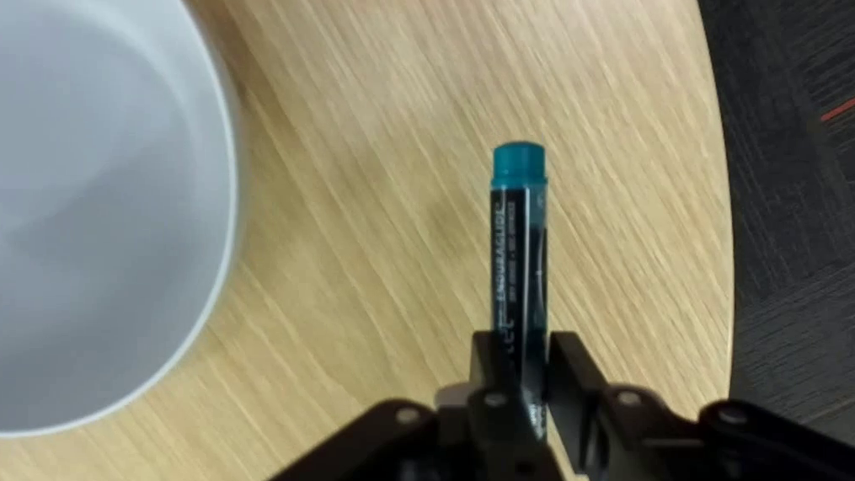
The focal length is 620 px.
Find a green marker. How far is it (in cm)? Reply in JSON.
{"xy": [517, 195], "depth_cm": 16.2}
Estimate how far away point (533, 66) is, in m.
0.221
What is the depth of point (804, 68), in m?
0.876
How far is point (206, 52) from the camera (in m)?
0.163
